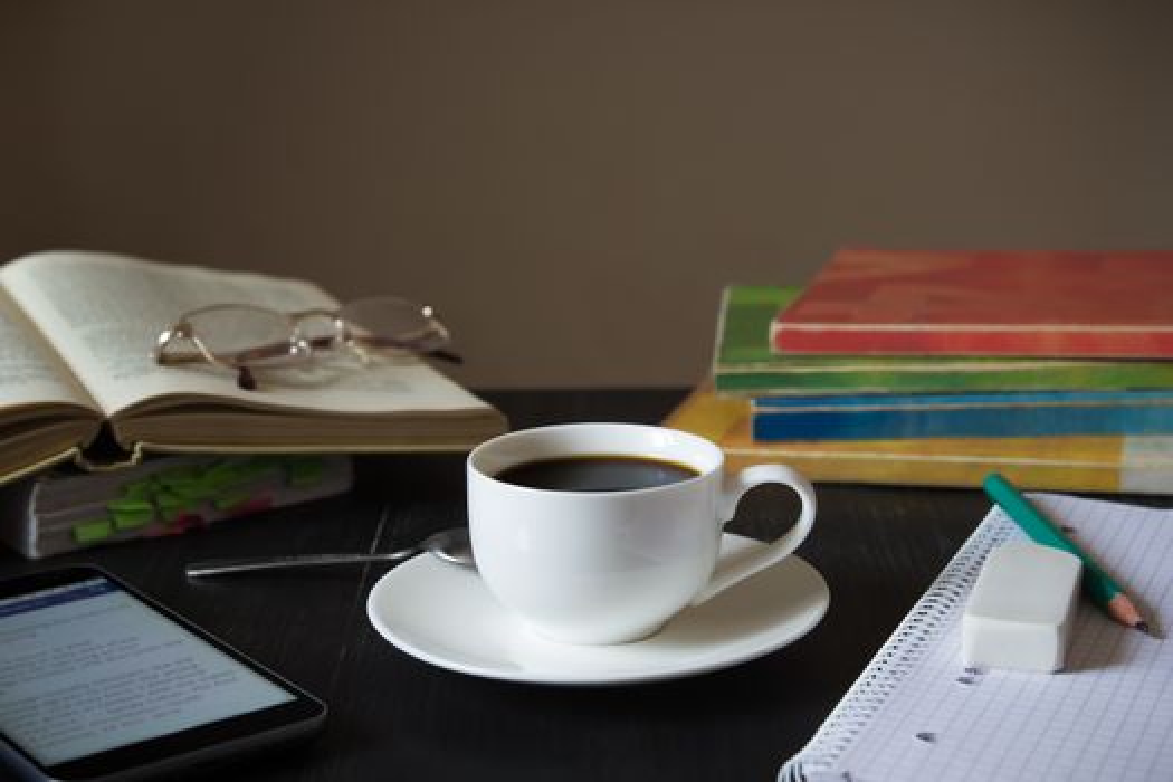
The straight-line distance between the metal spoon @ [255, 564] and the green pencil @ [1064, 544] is 29.1 cm.
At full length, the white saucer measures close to 14.2 cm.
